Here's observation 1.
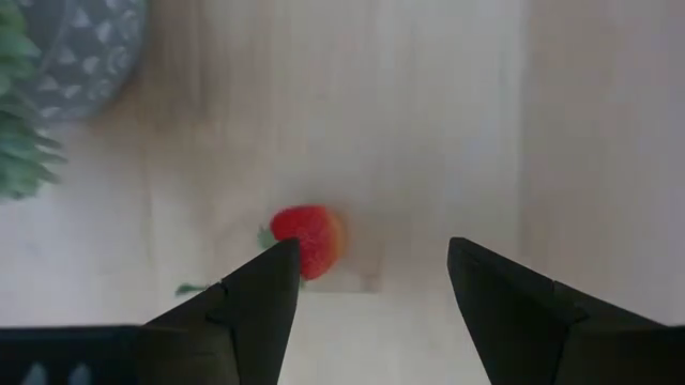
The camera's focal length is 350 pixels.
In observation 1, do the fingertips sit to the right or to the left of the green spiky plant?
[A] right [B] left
A

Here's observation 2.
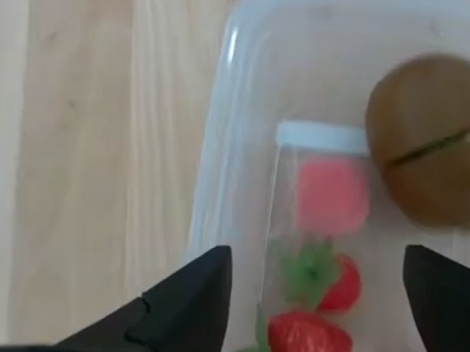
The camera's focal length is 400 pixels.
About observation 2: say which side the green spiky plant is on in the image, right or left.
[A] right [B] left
A

